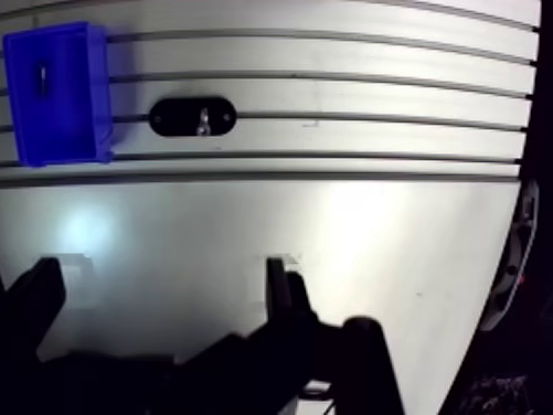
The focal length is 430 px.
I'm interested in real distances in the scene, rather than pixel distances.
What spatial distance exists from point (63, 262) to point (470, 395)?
2339mm

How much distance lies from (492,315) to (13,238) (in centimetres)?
79.3

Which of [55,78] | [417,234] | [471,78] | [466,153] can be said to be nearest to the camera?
[55,78]

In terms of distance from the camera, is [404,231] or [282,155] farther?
[404,231]

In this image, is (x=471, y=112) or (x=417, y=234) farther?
(x=417, y=234)

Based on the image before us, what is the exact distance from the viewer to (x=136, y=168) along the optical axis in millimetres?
514

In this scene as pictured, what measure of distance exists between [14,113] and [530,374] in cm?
305.1

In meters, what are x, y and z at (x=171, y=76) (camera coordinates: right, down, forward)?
(-0.122, -0.156, 0.476)

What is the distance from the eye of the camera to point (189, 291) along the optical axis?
58.9 centimetres

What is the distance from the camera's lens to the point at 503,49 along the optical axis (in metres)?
0.492

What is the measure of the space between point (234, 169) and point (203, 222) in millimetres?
81

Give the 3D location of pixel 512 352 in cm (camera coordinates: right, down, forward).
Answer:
(146.5, 86.4, 218.7)

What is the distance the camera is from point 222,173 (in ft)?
1.742

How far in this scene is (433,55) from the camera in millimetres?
490

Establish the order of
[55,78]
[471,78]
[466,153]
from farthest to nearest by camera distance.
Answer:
[466,153] > [471,78] > [55,78]

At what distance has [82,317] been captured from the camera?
590 mm

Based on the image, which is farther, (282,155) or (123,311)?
(123,311)

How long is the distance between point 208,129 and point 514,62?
0.434 metres

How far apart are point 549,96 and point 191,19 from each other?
1.722m

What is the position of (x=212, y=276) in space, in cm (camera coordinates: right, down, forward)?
(-8.9, 9.7, 58.4)

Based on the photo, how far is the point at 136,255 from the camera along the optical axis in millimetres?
555

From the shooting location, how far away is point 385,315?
0.644 metres

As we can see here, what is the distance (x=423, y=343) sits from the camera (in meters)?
0.683
